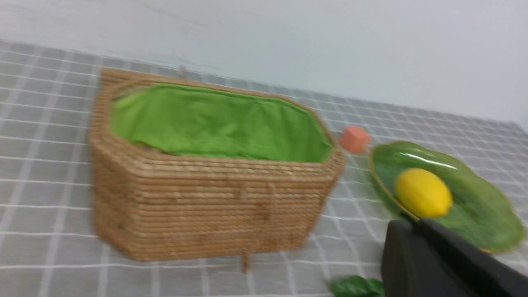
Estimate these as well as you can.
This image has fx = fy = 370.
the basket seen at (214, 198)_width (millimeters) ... 244
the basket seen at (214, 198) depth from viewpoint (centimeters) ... 36.9
